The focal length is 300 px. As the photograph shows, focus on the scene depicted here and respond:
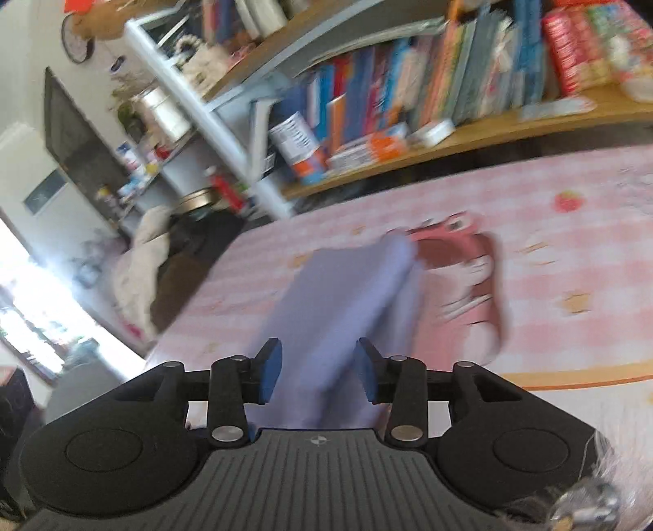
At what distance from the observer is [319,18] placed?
1.231ft

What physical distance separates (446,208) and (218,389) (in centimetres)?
37.7

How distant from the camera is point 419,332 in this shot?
26.8cm

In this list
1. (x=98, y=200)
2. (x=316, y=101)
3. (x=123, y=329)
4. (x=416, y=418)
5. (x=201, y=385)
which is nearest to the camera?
(x=416, y=418)

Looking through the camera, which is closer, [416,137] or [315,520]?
[315,520]

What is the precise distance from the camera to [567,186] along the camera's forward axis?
258 millimetres

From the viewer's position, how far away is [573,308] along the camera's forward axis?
180 mm

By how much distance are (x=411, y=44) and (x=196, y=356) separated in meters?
0.629

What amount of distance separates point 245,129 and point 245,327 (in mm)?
465

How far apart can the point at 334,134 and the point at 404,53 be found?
223mm

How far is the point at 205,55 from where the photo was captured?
456 millimetres

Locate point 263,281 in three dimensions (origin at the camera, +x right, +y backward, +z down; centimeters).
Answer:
(-9.2, -52.8, 1.5)

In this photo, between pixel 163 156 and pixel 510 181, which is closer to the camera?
pixel 510 181

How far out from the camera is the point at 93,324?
216.2 centimetres

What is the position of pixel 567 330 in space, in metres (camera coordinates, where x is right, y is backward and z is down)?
(0.195, -0.173, 0.045)

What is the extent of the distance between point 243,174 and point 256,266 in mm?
215

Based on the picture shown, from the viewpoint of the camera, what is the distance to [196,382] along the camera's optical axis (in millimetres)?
86

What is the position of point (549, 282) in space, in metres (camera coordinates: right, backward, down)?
(0.206, -0.210, 0.009)

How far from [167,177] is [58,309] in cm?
220.2

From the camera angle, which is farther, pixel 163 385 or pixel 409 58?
pixel 409 58

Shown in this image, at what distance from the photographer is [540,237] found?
24.7cm

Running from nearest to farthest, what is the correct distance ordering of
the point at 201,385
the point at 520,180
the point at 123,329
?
1. the point at 201,385
2. the point at 520,180
3. the point at 123,329

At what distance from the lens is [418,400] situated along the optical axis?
0.068 m
